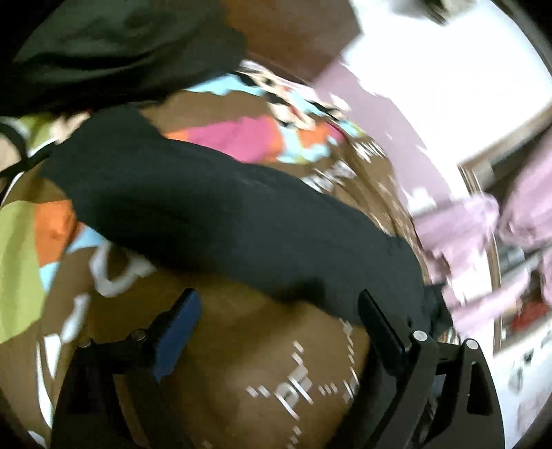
Question: Please compute the straight-line distance between the spot at (157, 103) and the spot at (358, 207). Measure in cm. A rough figure will do.
Answer: 41 cm.

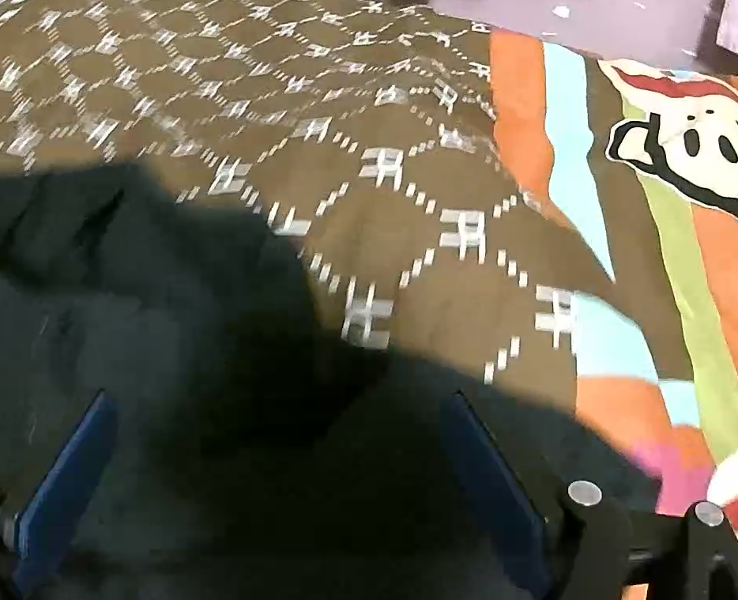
Question: Please compute the straight-line distance between the spot at (78, 105) and the spot at (178, 45). Measure in cm. A rough figure will do.
Answer: 17 cm.

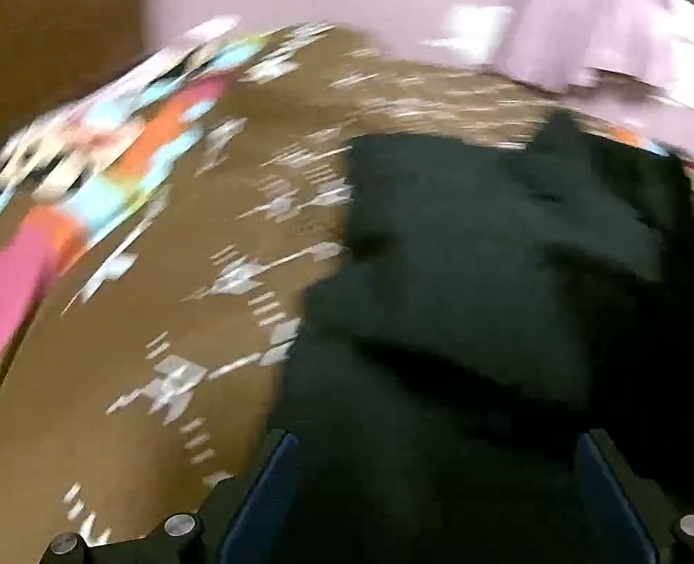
Question: Please compute the straight-line distance between the spot at (158, 466) and the spot at (406, 467). Measure in cm. A rough figure will do.
Answer: 12 cm.

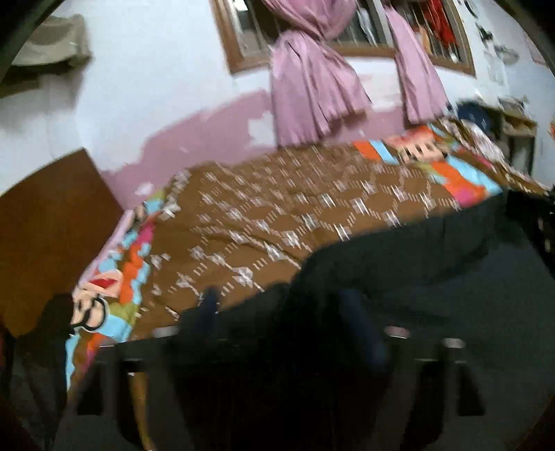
Question: Please compute the straight-line distance between the spot at (246, 100) and the spot at (172, 216). Measure in cm. A rough figure will do.
Answer: 64 cm.

